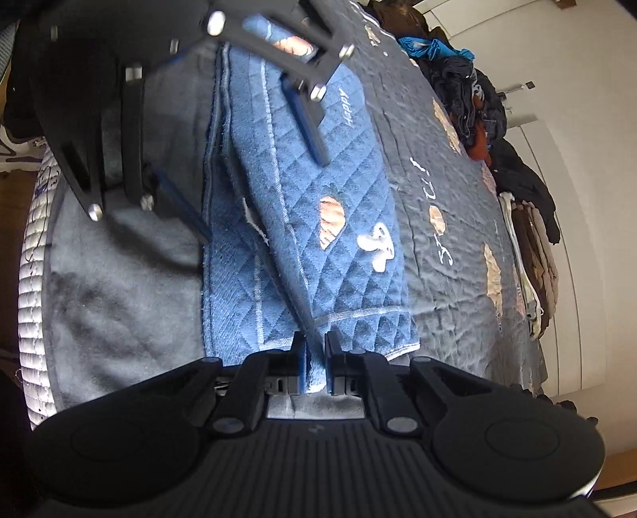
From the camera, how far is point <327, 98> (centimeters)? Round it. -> Close to 31 cm.
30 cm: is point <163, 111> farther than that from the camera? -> no
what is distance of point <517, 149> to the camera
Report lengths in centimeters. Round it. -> Close to 151 cm.
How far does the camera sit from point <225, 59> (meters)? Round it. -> That's 0.22 m.
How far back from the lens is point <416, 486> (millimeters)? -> Its depth is about 41 mm.
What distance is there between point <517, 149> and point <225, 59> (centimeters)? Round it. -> About 200 cm apart.
